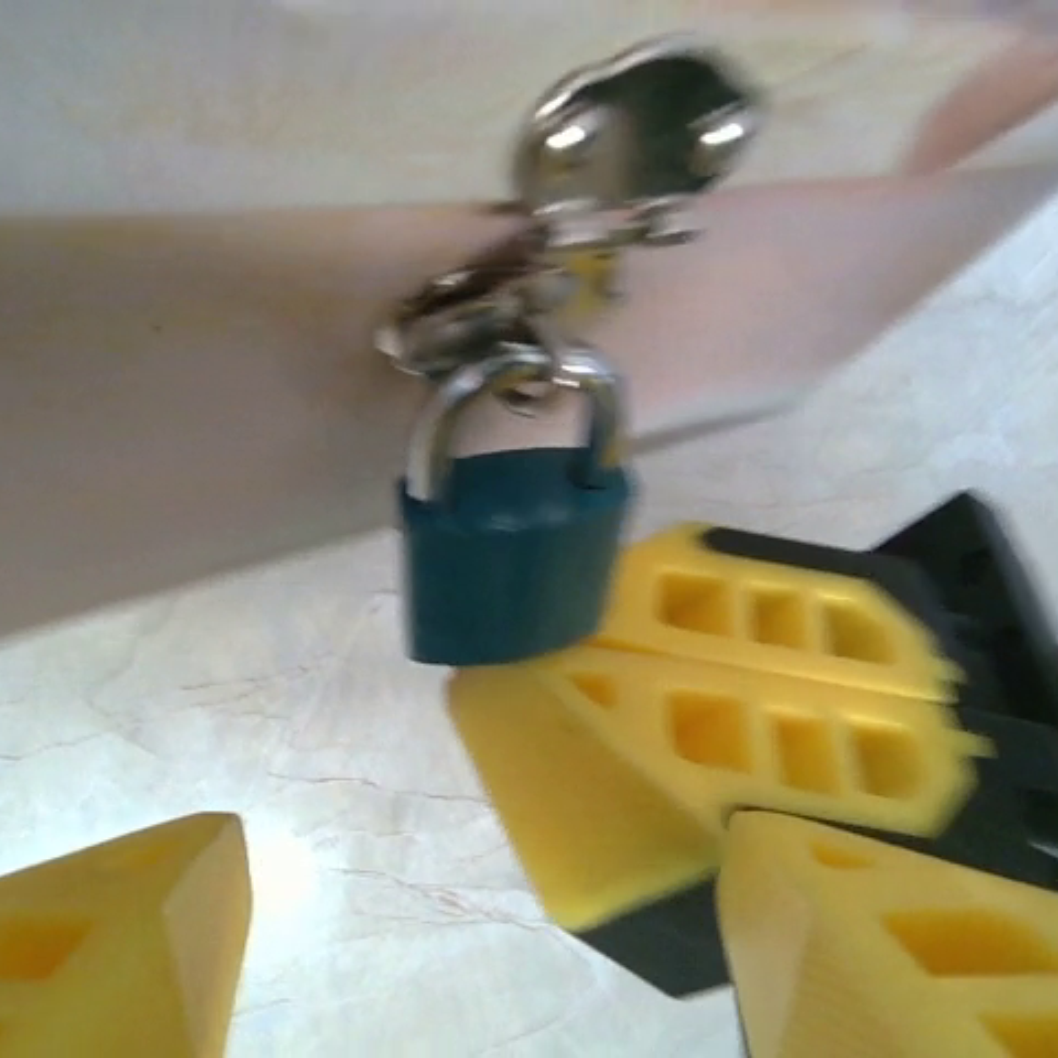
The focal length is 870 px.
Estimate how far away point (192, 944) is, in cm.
7.7
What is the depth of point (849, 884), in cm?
7.2
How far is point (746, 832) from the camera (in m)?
0.086
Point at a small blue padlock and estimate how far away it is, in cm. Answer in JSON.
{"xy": [508, 530], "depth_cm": 8.8}
